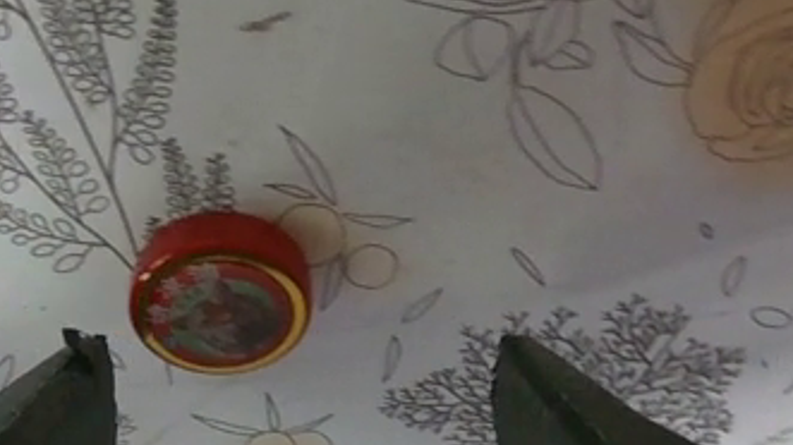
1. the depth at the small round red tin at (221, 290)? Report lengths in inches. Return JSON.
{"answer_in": 5.7}
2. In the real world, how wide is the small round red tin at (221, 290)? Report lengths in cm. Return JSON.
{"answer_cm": 2.5}
